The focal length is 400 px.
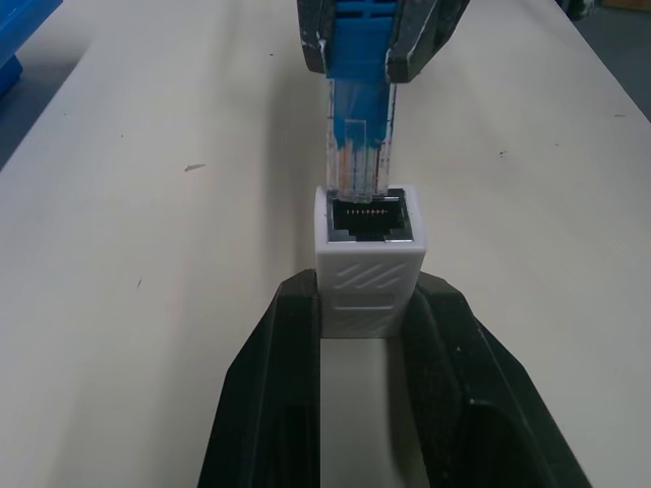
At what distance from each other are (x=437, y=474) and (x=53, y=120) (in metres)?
0.168

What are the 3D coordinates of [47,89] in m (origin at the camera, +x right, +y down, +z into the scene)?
(-0.115, -0.064, 0.163)

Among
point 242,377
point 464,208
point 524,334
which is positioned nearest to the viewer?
point 242,377

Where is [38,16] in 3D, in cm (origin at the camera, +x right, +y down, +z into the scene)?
(-10.7, -8.5, 14.7)

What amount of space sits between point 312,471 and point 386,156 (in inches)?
2.15

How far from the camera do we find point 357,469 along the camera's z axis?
0.076m

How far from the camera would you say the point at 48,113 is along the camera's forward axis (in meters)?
0.150

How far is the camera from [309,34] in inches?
2.57

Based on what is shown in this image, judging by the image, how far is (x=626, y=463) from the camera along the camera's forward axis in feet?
0.247

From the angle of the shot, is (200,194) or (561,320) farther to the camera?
(200,194)

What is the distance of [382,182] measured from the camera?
3.03 inches

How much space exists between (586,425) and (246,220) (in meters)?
0.094

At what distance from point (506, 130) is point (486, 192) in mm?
33

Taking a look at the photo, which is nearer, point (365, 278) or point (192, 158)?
point (365, 278)

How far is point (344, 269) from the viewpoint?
0.254 ft

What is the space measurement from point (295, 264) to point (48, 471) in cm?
6.7

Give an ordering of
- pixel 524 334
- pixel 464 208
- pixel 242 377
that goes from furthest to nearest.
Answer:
pixel 464 208 > pixel 524 334 > pixel 242 377

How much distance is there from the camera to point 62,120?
14.7 cm

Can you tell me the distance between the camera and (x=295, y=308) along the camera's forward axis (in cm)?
7.6

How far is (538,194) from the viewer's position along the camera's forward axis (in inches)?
4.65

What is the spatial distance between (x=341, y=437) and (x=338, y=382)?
1.1 cm

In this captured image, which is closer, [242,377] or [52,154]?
[242,377]

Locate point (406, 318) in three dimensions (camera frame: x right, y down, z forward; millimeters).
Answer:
(17, 16, 87)
